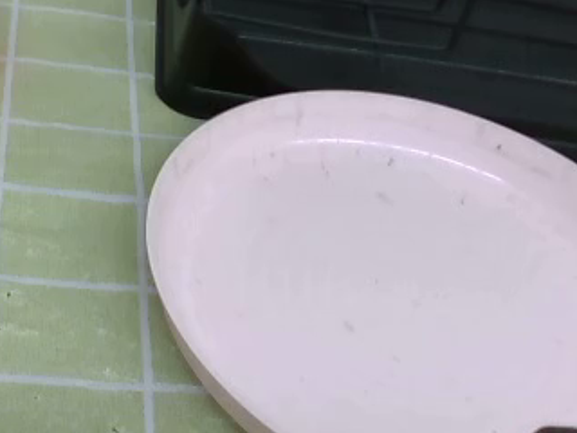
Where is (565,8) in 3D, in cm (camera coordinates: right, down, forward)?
(12.7, -9.7, 52.4)

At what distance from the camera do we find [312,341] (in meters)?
0.351

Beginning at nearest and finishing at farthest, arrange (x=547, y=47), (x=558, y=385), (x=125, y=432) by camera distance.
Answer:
(x=125, y=432), (x=558, y=385), (x=547, y=47)

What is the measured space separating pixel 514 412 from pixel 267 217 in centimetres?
10.8

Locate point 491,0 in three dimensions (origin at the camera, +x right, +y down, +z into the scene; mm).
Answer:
(92, -98, 512)

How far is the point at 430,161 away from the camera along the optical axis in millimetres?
434

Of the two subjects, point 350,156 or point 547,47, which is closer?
point 350,156

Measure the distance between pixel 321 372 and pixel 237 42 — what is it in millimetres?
140

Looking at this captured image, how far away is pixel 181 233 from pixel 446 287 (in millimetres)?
95

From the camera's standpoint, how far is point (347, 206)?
40.8 centimetres

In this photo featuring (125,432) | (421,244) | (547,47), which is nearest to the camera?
(125,432)

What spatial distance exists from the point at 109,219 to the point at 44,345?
2.52 inches

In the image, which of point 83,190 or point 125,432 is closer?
point 125,432

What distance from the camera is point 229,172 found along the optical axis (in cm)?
39.6

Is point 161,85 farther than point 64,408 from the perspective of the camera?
Yes

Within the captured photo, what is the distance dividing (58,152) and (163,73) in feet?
0.210

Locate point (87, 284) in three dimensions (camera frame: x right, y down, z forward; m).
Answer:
(-0.065, 0.022, 0.346)

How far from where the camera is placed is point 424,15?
0.487 meters

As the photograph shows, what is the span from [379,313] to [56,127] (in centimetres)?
14.0

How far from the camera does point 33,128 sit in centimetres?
40.1

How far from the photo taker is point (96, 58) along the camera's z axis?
1.463ft

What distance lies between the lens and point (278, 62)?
16.61 inches

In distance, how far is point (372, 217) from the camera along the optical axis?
1.336 ft
